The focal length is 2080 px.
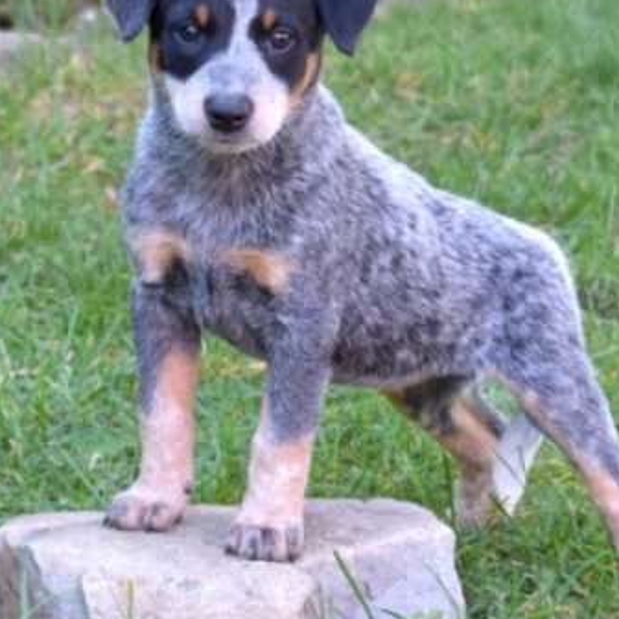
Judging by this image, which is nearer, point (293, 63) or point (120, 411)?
point (293, 63)

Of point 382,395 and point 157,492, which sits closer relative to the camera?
point 157,492

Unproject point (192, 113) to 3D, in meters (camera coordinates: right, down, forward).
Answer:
(-0.19, -0.32, 3.41)

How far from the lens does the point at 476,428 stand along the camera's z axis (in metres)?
4.16

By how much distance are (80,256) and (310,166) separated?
1.96 meters

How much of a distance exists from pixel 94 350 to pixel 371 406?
708mm

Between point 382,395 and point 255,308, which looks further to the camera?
point 382,395

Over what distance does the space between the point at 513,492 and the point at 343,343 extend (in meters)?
0.61

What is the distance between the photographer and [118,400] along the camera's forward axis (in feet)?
16.1

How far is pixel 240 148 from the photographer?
11.4 ft

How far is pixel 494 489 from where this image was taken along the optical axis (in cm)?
421

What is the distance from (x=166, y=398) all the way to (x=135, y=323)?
0.15 metres

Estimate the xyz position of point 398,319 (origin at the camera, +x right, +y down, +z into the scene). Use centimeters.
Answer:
(16, 2, 383)

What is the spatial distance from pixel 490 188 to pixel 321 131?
242 centimetres

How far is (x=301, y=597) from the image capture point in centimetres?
362

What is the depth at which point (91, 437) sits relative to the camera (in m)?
4.68

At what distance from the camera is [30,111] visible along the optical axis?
660 centimetres

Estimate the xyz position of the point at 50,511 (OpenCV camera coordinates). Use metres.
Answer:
(-0.54, 0.42, 4.36)

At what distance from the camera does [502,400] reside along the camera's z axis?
4.98 metres

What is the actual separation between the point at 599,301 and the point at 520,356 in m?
1.79

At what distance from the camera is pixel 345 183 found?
379cm
